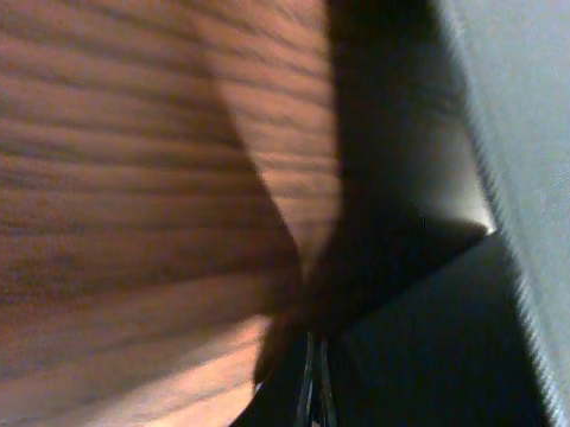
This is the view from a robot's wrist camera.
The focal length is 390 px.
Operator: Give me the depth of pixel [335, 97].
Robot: Its depth is about 0.104 meters.
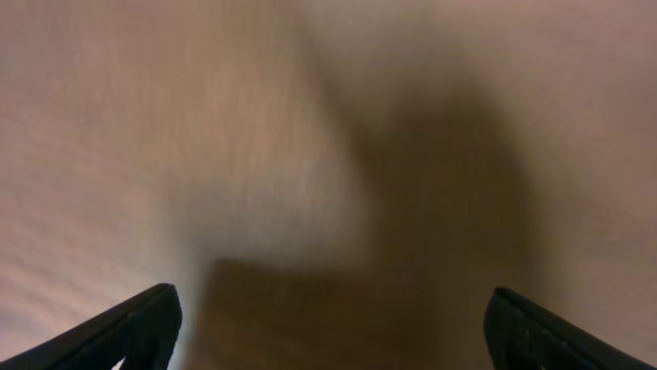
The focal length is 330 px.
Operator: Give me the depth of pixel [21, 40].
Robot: Its depth is about 0.132 meters.
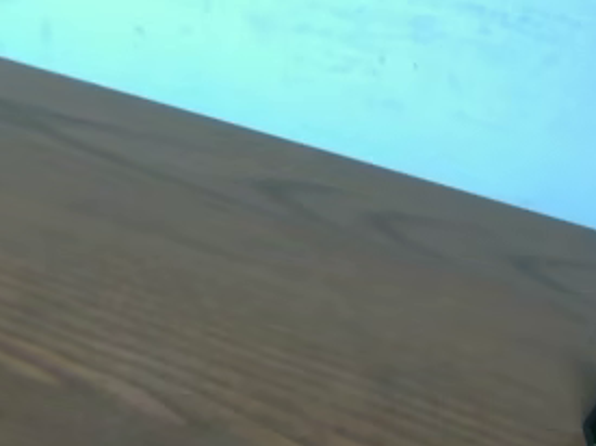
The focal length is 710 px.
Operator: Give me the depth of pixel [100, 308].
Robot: Its depth is about 0.371 meters.
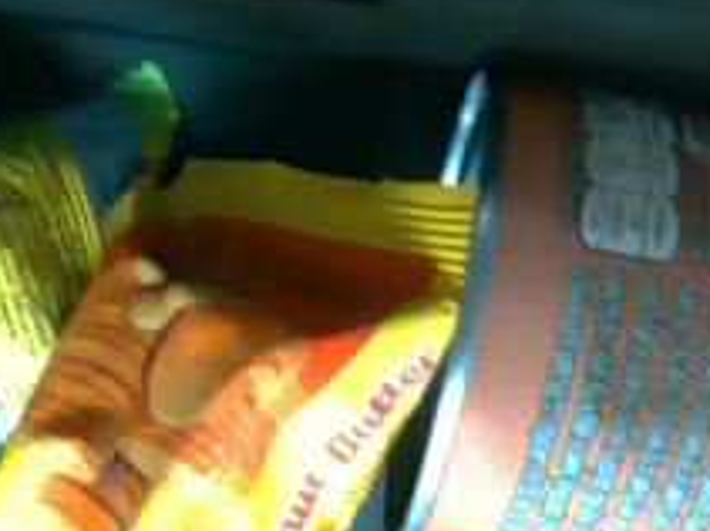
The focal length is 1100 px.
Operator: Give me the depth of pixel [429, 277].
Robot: Its depth is about 0.142 meters.
